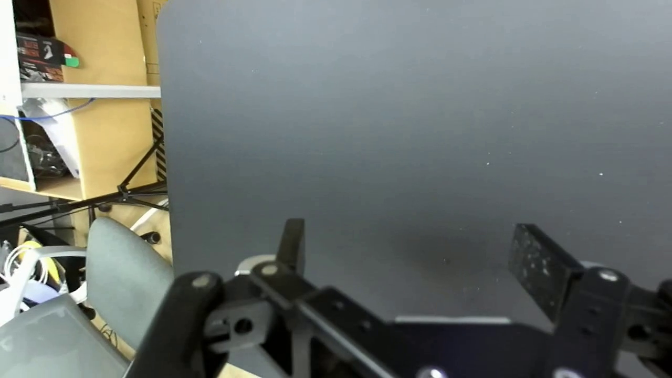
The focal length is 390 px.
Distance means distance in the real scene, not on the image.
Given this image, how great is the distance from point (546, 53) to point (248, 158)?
1.517 feet

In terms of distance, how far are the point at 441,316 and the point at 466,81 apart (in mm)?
336

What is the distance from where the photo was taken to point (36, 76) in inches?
55.66

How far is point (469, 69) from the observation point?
0.481 meters

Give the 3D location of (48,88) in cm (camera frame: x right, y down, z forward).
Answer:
(-100.6, -35.4, 134.0)

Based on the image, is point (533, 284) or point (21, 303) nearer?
point (533, 284)

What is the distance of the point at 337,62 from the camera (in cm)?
55.4

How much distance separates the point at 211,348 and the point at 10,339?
169.7cm

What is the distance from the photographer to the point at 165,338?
8.7 cm

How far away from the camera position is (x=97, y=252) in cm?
143.1

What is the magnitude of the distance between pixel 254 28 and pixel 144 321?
117.0cm

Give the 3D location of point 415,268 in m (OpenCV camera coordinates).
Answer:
(0.115, 0.115, 0.571)

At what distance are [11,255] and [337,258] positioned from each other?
2.012 m

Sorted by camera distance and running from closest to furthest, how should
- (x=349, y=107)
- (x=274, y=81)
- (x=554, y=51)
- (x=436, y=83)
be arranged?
(x=554, y=51)
(x=436, y=83)
(x=349, y=107)
(x=274, y=81)

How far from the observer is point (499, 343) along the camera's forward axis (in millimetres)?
90

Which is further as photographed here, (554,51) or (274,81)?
(274,81)

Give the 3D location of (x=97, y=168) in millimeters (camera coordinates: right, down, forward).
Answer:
(-1080, -99, 1732)

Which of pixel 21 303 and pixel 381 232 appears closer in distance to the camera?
pixel 381 232

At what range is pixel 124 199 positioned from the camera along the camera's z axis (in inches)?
70.53

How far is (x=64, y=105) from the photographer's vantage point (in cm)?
157.6

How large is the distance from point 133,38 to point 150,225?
91.9cm

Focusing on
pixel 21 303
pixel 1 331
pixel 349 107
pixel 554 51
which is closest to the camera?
pixel 554 51

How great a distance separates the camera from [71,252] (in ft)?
5.583
